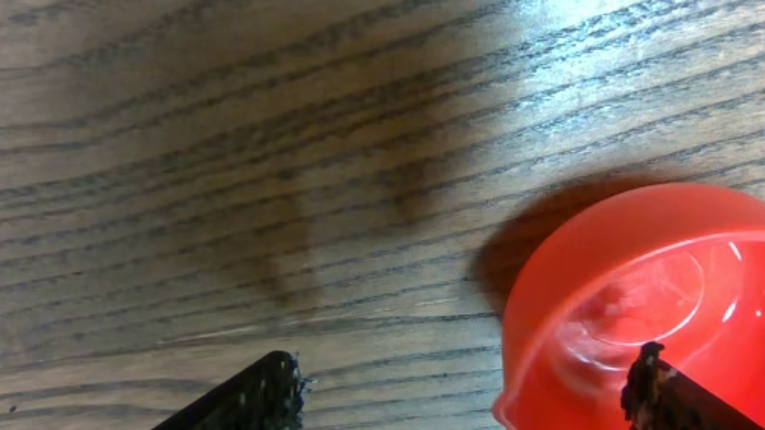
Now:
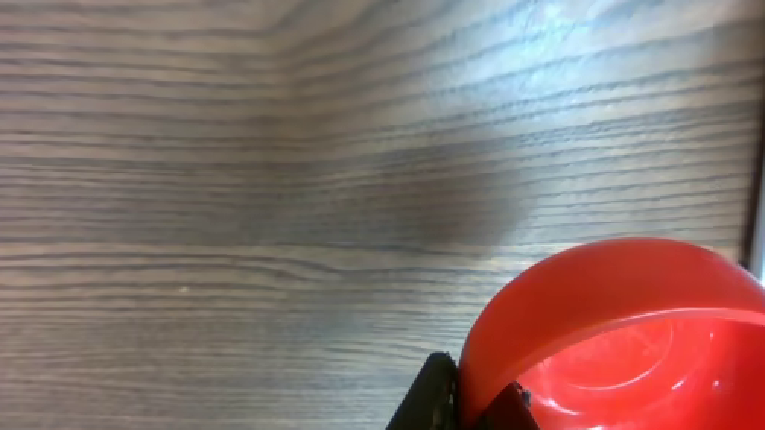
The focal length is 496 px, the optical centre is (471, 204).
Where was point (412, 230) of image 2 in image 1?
[374, 282]
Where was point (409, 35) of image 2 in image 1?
out of view
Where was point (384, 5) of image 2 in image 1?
out of view
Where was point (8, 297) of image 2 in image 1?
out of view
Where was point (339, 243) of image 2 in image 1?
[225, 334]
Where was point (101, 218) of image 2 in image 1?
out of view
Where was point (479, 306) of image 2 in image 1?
hidden
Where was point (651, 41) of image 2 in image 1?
out of view
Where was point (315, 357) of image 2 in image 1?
out of view
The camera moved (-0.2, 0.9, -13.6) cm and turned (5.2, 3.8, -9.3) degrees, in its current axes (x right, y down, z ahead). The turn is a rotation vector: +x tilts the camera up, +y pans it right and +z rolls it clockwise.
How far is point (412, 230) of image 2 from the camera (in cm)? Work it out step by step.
In image 1: (374, 282)
Lens distortion: small
Without the rotation = (374, 282) rotated by (-5.2, -3.8, 9.3) degrees = (322, 310)
Shift in x = 322 - 412 = -90 px
Pixels from centre = 322 - 471 = -149 px
Depth = (focal length · move right - pixels from centre · move ahead) / shift = (496 · (-0.2) - (-149) · (-13.6)) / (-90) = (-99.2 - 2026.4) / (-90) = -2125.6 / (-90) = 23.6 cm
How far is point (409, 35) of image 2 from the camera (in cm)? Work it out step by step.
In image 1: out of view, so can't triangulate
Depth ≈ 21.5 cm
